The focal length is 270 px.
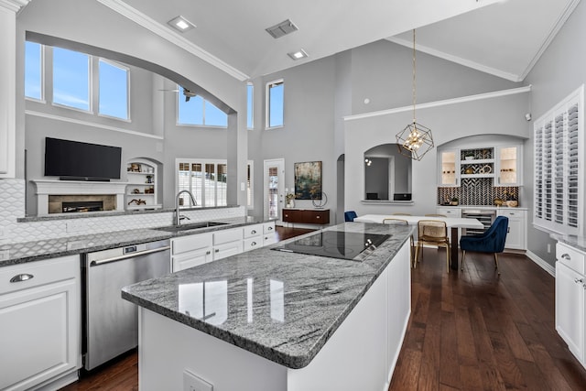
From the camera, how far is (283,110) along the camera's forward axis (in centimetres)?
890

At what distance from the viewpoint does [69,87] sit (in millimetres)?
6383

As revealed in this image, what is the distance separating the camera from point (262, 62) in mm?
3660

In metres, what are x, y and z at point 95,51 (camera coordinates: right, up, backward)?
(-1.81, 1.32, -2.47)

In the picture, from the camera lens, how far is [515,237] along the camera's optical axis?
16.5 ft

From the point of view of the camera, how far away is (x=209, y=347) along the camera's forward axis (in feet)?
2.43

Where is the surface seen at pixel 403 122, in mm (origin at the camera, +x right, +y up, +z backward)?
(2444, 1623, -5965)

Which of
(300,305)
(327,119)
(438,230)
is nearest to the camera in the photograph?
(300,305)

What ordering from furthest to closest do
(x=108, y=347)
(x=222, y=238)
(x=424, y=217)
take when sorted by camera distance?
(x=424, y=217)
(x=222, y=238)
(x=108, y=347)

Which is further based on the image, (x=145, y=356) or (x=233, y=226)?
(x=233, y=226)

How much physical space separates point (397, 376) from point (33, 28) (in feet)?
11.7

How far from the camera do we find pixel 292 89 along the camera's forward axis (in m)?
8.67

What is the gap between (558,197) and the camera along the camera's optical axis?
3.29 m

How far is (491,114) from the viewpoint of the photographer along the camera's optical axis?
203 inches

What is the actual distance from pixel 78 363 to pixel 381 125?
245 inches

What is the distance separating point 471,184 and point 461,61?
2.55m

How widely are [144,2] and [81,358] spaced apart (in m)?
2.92

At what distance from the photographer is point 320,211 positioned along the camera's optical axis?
25.4ft

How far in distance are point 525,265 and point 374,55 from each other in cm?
530

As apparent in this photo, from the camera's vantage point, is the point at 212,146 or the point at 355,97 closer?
the point at 355,97

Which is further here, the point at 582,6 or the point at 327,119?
the point at 327,119

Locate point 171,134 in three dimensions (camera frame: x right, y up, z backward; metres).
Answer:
(-3.69, 1.86, -8.18)

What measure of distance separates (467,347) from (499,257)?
3653mm
